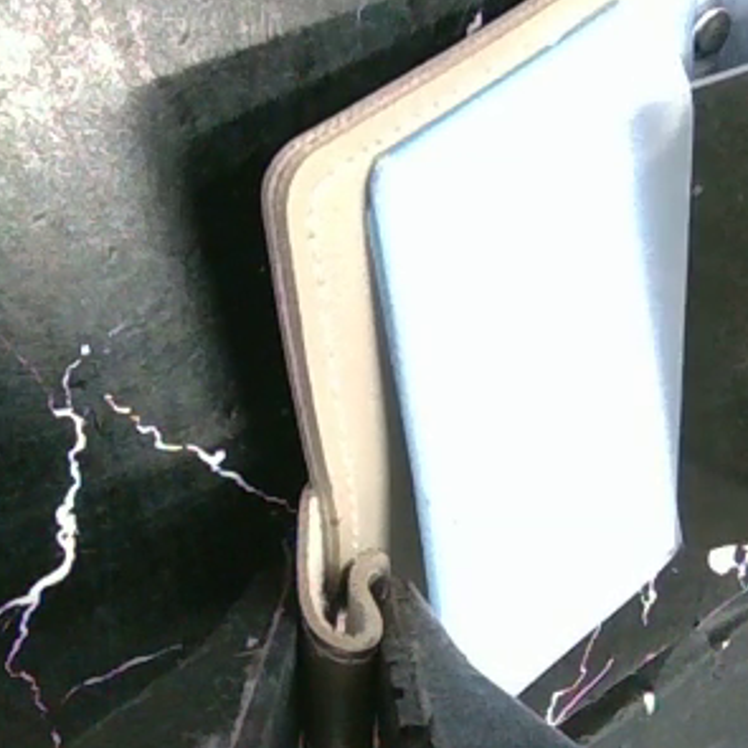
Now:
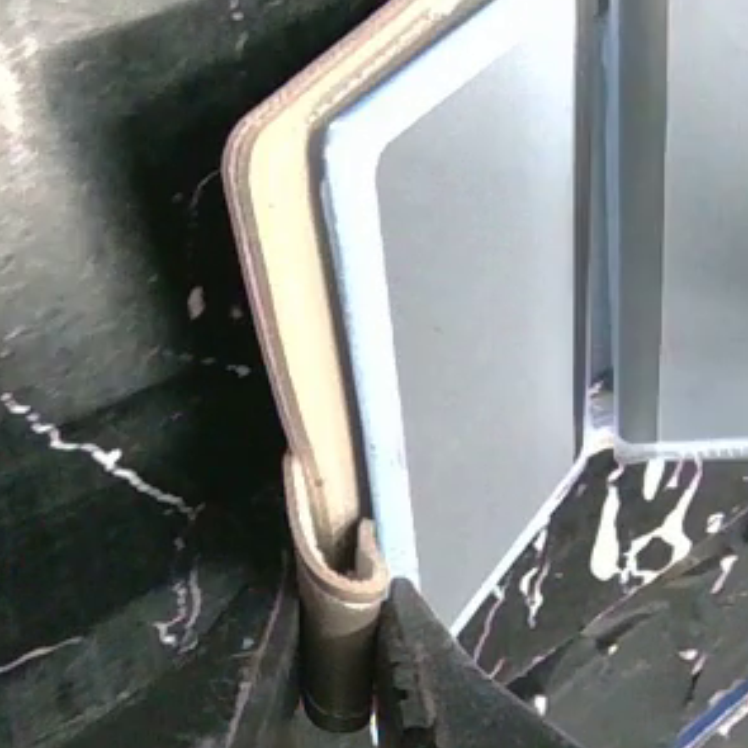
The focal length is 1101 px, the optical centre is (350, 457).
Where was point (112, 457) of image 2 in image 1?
[217, 458]
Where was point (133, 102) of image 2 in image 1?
[245, 78]
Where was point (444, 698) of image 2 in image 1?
on the gripper
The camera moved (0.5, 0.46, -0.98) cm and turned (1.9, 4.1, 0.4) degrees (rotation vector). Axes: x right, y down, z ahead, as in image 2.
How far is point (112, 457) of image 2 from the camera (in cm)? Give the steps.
Same point in image 1: (217, 458)
Lens distortion: small
Corrected for the turn = (217, 458) rotated by (-1.9, -4.1, -0.4) degrees = (136, 496)
Parallax in y = 496 - 457 = 39 px
Pixels from centre = 496 - 457 = 39 px
Depth = (focal length * move down - pixels from centre * move ahead) / parallax = (1101 * 0.46 - 39 * (-0.98)) / 39 = (506.46 - (-38.22)) / 39 = 544.68 / 39 = 14.0 cm
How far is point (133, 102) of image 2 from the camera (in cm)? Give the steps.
Same point in image 1: (245, 78)
Lens distortion: small
Corrected for the turn = (245, 78) rotated by (-1.9, -4.1, -0.4) degrees = (164, 116)
Parallax in x = 164 - 133 = 31 px
Pixels from centre = 164 - 350 = -186 px
Depth = (focal length * move right - pixels from centre * move ahead) / parallax = (1101 * 0.5 - (-186) * (-0.98)) / 31 = (550.5 - 182.28) / 31 = 368.22 / 31 = 11.9 cm
